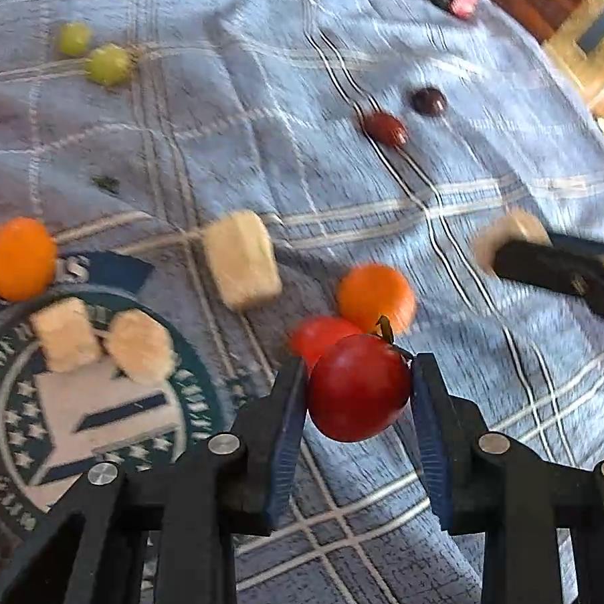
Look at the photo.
Q: From the camera's view, can you rule out the banana chunk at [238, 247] being to the left of the red tomato at [361, 382]?
A: No
Q: If you convert top-origin pixel y to y-up coordinates using y' = height - y, which has the smaller y', the red tomato at [361, 382] or the banana chunk?
A: The red tomato
Q: Which wording, closer to or farther from, turns 'the red tomato at [361, 382] is ___ the lens than the banana chunk' into an incorrect statement?
A: Farther from
Q: If I poke the left side of the banana chunk, as seen in the image, does it move closer to the red tomato at [361, 382]?
A: Yes
